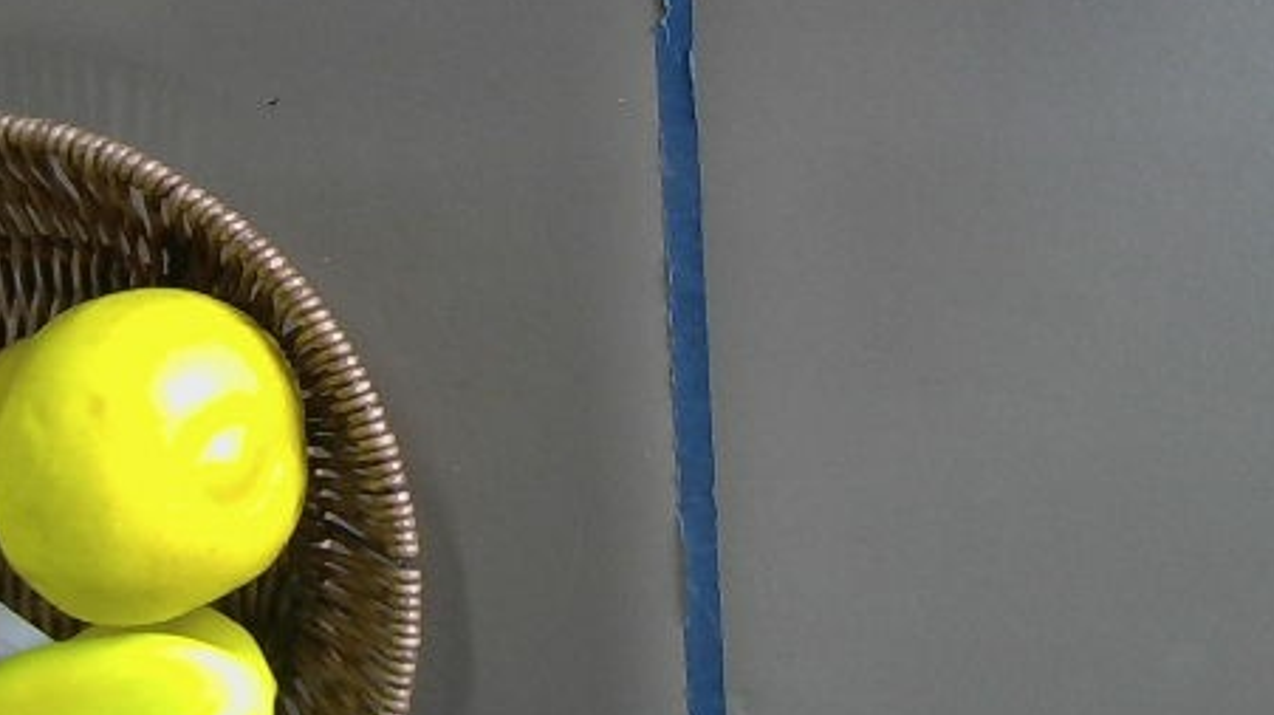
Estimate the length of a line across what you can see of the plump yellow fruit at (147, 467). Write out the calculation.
Actual size ≈ 7.3 cm
Edges: (92, 300), (194, 606)
Apparent size = sqrt((194 - 92)^2 + (606 - 300)^2) = 323 px
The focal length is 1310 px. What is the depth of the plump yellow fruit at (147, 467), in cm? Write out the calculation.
Distance = focal length * actual size / apparent size = 1310 * 7.3 / 323 = 29.6 cm
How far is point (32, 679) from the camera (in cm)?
30.6
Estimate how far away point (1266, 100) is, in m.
0.33
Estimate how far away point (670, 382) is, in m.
0.35
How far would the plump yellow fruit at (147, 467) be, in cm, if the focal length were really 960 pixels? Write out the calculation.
Distance = focal length * actual size / apparent size = 960 * 7.3 / 323 = 21.7 cm
